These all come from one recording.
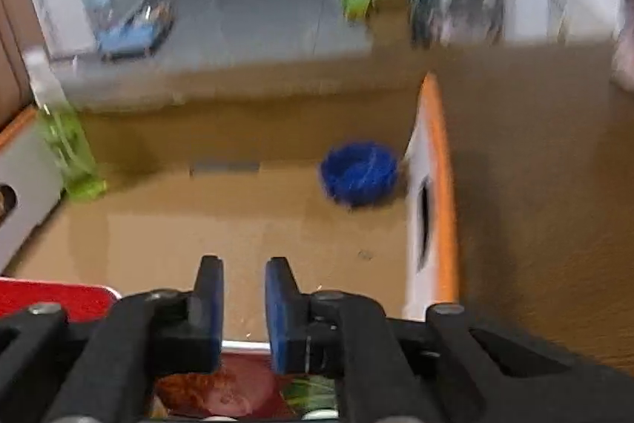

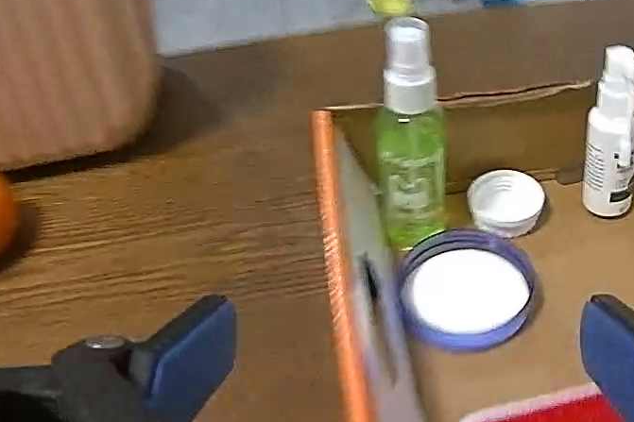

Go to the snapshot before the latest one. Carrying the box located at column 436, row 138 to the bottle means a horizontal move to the left in the frame.
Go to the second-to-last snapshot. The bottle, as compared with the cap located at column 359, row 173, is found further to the left in the image.
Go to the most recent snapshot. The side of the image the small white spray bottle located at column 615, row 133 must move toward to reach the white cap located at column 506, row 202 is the left.
